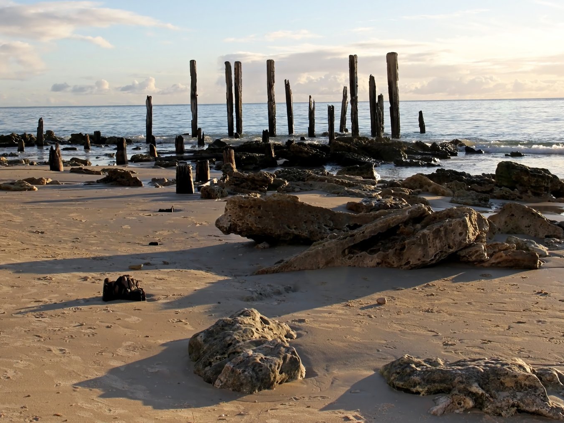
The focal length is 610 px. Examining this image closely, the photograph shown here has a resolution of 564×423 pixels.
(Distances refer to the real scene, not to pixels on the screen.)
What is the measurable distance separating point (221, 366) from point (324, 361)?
2.26 feet

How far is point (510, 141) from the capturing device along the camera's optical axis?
101ft

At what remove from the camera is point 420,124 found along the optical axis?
3800 centimetres

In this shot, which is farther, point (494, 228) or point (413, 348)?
point (494, 228)

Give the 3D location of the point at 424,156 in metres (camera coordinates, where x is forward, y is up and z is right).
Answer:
(23.44, 2.11, 5.51)

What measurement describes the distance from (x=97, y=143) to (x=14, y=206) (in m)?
24.0

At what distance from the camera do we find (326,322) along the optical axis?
4338 mm

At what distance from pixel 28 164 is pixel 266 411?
17708mm

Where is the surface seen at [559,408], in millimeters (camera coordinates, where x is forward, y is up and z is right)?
(2872, -939, 1319)

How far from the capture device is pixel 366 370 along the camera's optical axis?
138 inches

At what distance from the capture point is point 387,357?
12.1ft

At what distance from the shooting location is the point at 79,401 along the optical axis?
9.53ft

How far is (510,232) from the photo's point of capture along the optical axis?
7850mm

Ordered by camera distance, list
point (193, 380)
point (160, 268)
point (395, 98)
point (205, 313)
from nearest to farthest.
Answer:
1. point (193, 380)
2. point (205, 313)
3. point (160, 268)
4. point (395, 98)

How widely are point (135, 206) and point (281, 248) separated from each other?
3.85 m

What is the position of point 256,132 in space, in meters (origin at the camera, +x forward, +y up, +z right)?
(45.73, 5.96, -1.91)

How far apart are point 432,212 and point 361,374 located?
3.14 m

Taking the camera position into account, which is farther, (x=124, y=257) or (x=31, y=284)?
(x=124, y=257)

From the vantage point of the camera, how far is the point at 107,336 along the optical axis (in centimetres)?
383

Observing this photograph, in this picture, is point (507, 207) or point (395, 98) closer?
point (507, 207)

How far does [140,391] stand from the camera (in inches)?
122

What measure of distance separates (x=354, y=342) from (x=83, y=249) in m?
3.81

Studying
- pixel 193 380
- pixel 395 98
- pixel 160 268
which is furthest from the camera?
pixel 395 98
